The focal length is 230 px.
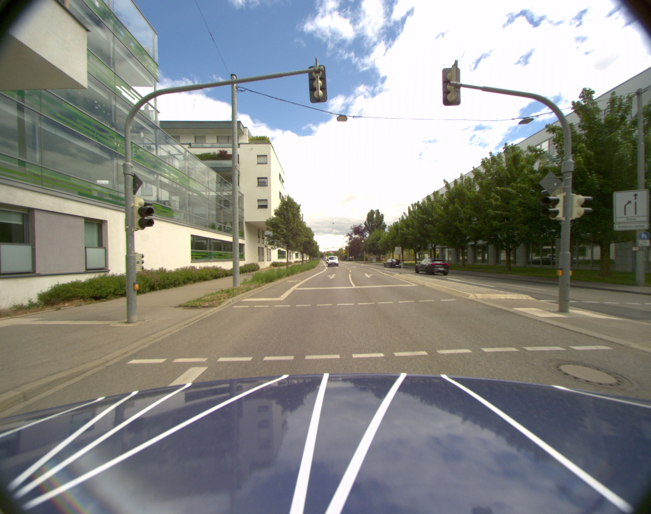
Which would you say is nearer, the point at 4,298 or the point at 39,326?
the point at 39,326

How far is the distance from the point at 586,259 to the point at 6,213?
4077 centimetres

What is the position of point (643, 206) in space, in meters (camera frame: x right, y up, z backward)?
(15.68, 2.62, -11.32)

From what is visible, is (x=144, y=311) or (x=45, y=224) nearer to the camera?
(x=144, y=311)

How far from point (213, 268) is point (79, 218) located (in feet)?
29.8

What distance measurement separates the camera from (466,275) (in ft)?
67.2

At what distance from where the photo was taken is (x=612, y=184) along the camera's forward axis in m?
12.9

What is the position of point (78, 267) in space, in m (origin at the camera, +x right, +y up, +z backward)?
(-10.08, -0.33, -9.29)

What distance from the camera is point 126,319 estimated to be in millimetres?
6485

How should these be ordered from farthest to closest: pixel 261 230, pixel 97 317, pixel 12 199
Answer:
pixel 261 230
pixel 12 199
pixel 97 317

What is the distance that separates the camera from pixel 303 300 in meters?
9.26

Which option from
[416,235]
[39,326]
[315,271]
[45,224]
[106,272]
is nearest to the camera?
[39,326]

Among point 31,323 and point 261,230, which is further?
point 261,230

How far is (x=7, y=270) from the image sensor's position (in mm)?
7204

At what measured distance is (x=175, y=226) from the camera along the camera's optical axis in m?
15.3

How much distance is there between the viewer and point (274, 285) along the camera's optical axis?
564 inches

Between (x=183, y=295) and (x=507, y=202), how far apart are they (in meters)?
26.3

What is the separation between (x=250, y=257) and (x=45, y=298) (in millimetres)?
23455

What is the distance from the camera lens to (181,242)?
1603cm

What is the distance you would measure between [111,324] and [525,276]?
24575 mm

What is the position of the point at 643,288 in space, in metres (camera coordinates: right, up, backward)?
(14.96, -1.39, -10.80)

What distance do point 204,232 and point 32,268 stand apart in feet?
37.6

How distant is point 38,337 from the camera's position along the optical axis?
16.4 ft
